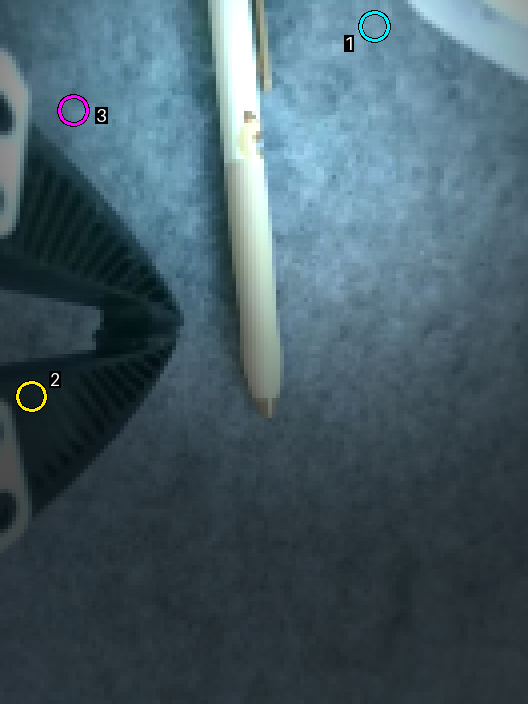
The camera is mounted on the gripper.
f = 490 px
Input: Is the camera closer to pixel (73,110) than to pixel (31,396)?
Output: No.
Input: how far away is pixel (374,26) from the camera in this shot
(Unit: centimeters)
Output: 13.9 centimetres.
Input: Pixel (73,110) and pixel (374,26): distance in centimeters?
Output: 8.6 centimetres.
